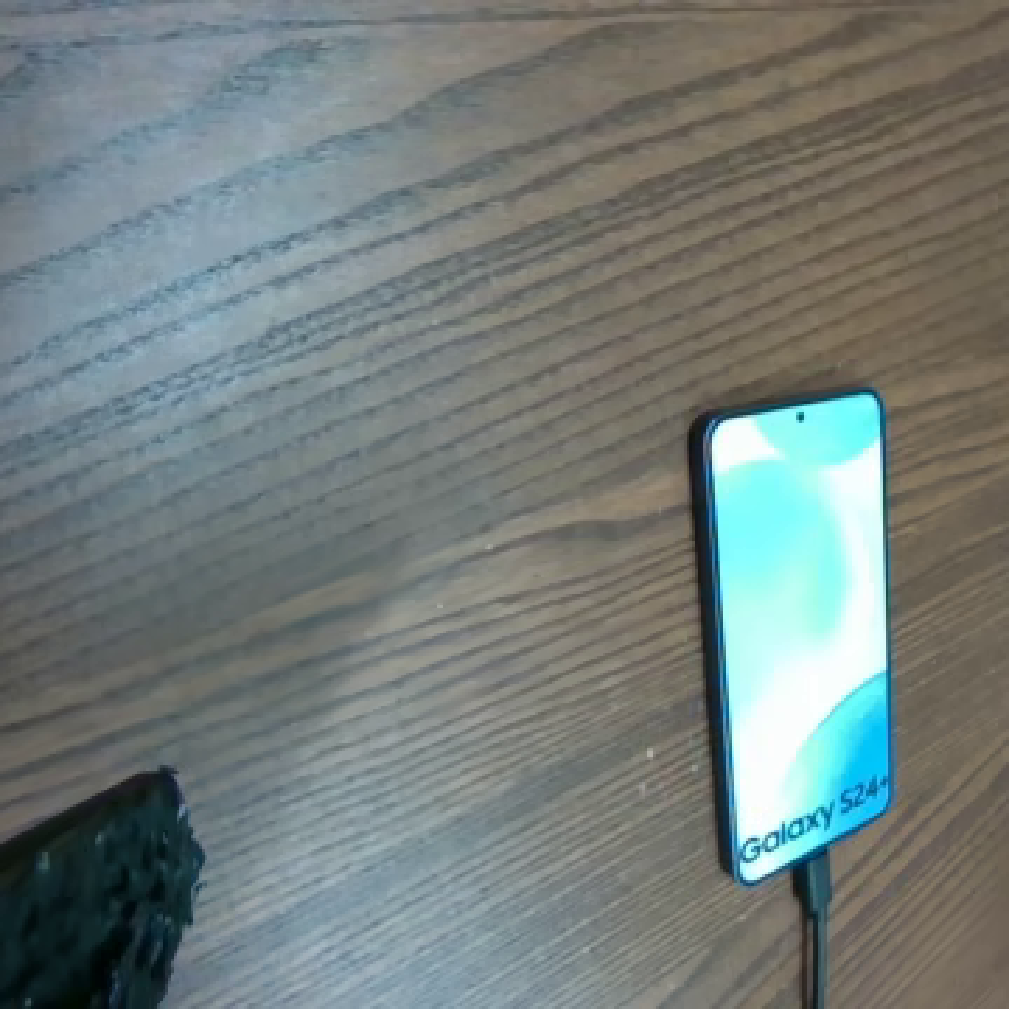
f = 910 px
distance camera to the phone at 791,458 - 28.3 cm
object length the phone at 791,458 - 15.5 cm
